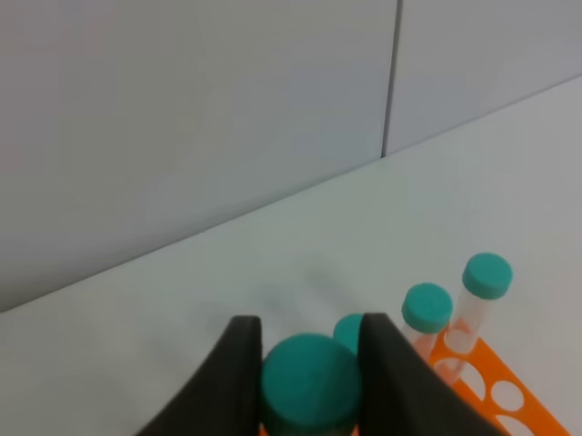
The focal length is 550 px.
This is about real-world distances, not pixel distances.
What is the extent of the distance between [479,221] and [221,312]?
0.213 m

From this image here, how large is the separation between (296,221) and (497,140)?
21.0 centimetres

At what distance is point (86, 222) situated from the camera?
0.367 m

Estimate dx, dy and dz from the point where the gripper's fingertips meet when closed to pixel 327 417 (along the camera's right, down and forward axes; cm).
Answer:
(0.2, 0.4, -2.7)

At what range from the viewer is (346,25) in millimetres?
372

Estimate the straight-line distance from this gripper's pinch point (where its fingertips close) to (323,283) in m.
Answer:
0.265

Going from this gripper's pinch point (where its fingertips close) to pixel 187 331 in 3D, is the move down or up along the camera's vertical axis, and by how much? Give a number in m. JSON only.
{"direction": "down", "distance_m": 0.042}

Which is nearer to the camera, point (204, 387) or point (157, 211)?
point (204, 387)

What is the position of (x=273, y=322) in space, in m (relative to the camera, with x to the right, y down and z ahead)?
(-0.015, 0.067, 0.365)

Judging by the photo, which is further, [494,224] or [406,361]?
[494,224]

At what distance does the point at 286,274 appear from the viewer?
1.290ft

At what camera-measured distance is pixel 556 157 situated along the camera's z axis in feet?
1.604

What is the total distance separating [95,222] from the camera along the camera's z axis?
37.0 cm

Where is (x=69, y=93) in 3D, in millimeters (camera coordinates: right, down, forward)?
(-123, -70, 303)

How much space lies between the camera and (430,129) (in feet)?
1.641

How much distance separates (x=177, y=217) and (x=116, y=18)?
0.156 meters

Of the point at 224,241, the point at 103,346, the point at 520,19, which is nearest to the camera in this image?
the point at 103,346

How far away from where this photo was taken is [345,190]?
455 mm

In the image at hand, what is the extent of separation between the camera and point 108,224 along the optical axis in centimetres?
37.8

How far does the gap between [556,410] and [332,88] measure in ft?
0.837

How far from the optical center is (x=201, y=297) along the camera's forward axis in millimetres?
379

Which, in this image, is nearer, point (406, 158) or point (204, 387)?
point (204, 387)

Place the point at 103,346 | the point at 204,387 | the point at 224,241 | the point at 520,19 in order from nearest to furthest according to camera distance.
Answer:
the point at 204,387 → the point at 103,346 → the point at 224,241 → the point at 520,19

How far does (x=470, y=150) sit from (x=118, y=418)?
0.357 meters

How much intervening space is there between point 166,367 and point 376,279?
0.153 m

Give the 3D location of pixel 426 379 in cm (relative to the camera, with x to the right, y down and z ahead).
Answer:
(2.2, 2.6, 9.3)

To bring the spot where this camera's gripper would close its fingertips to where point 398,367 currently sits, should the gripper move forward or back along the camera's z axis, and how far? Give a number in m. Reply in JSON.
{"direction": "back", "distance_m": 0.029}
